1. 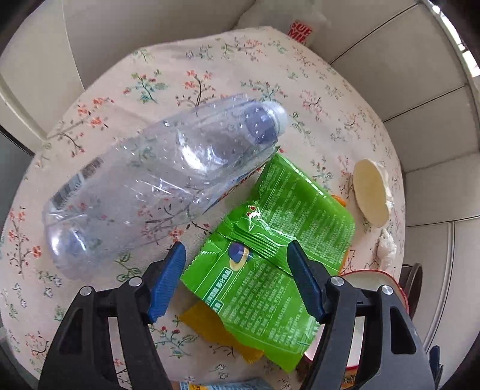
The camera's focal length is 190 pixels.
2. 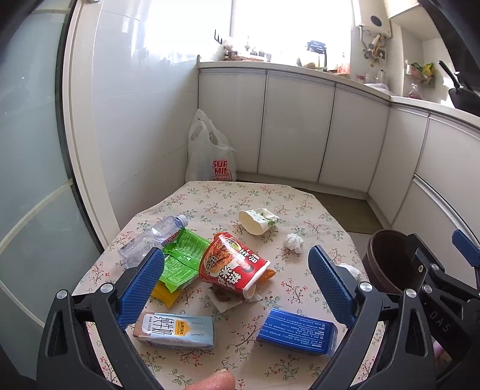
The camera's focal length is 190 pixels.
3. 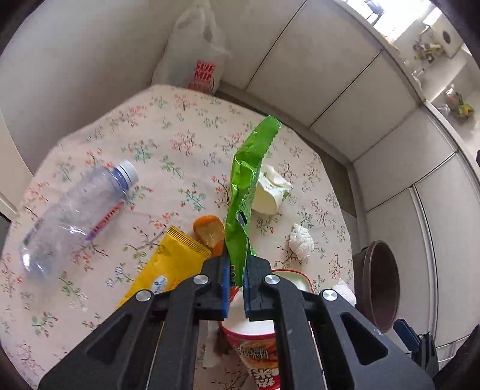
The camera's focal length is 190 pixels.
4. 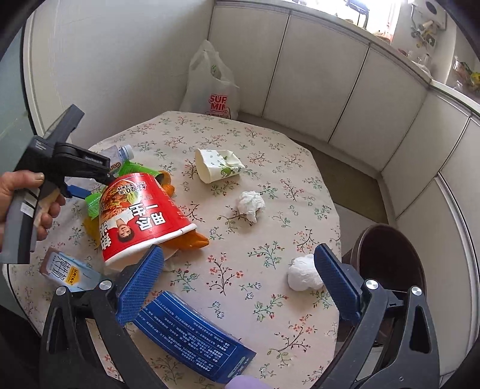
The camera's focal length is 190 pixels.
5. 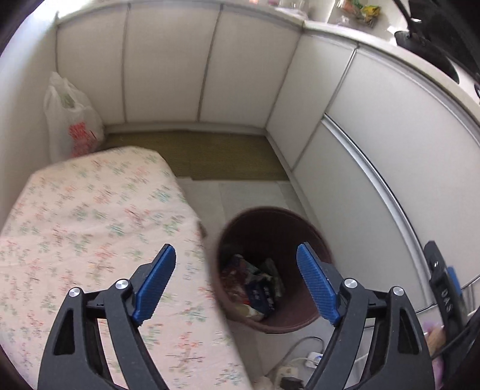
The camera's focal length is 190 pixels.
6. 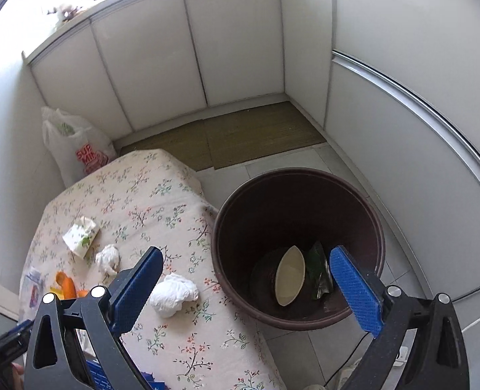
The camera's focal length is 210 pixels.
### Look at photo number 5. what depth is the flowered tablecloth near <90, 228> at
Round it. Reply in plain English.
By my estimate, the flowered tablecloth near <90, 228> is 29 cm from the camera.

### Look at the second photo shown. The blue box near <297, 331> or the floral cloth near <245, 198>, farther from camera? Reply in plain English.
Of the blue box near <297, 331> and the floral cloth near <245, 198>, the more distant from the viewpoint is the floral cloth.

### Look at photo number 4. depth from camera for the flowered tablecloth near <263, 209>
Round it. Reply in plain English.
In camera coordinates, the flowered tablecloth near <263, 209> has a depth of 32 cm.

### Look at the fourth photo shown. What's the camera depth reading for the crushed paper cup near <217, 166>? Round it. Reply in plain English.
The crushed paper cup near <217, 166> sits 32 cm from the camera.

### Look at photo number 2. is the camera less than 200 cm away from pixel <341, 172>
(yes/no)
Yes

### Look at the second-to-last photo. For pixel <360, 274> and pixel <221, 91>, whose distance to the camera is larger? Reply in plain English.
Of pixel <360, 274> and pixel <221, 91>, the one with the larger depth is pixel <221, 91>.

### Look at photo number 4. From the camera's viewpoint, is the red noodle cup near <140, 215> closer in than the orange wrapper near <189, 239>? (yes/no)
Yes

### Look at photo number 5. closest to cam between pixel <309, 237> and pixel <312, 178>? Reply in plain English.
Of pixel <309, 237> and pixel <312, 178>, the lower depth value goes to pixel <309, 237>.

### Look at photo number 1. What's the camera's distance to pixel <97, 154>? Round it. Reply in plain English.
Seen from the camera, pixel <97, 154> lies at a depth of 11 cm.

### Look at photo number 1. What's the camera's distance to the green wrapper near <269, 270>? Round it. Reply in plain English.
Looking through the camera, the green wrapper near <269, 270> is about 11 cm away.

